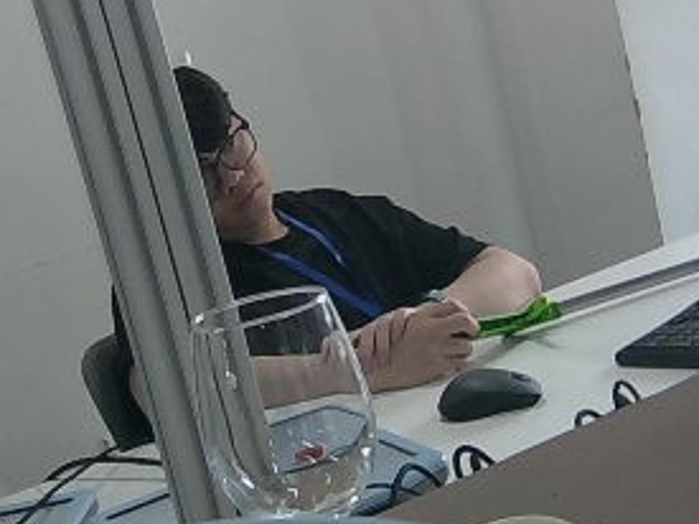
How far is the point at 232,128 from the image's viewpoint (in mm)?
1553

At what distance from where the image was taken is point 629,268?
5.486 ft

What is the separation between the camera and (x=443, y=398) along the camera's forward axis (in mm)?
1250

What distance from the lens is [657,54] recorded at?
8.150 feet

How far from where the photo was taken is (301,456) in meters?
0.496

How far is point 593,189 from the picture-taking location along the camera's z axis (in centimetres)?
259.4

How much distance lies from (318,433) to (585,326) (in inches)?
39.93

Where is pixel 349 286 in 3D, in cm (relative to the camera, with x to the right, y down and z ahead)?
(-0.1, 3.3, 161.6)

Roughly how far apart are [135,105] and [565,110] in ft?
6.690

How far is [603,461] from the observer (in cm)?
77.4

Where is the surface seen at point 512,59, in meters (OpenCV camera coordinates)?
(0.357, -0.447, 2.676)

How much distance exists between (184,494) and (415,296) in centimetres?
97.4

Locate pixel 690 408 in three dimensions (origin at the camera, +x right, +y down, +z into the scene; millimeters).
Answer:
(232, 101, 831)

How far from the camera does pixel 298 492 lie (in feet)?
1.633

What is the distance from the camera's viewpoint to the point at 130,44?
0.658 m
